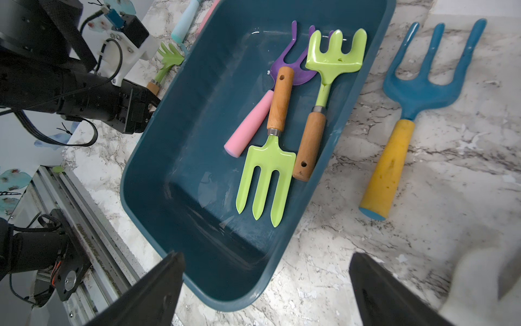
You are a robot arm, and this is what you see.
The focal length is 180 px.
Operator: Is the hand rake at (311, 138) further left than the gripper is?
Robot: nope
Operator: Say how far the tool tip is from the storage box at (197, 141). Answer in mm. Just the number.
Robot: 252
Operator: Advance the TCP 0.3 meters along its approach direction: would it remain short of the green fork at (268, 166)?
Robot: nope
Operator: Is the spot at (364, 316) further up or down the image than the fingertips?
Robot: down
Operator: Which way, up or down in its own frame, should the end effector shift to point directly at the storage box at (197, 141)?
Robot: down
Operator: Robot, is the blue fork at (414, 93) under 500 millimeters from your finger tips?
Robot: yep
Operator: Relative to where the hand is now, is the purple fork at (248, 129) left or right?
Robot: left
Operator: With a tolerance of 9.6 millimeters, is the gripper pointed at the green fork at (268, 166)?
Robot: nope
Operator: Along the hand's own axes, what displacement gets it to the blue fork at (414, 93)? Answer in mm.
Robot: right: 166, then up: 61, then forward: 149
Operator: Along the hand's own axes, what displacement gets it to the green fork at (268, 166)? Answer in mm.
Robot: right: 7, then down: 20, then forward: 142
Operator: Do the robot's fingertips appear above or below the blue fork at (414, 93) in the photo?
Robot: below
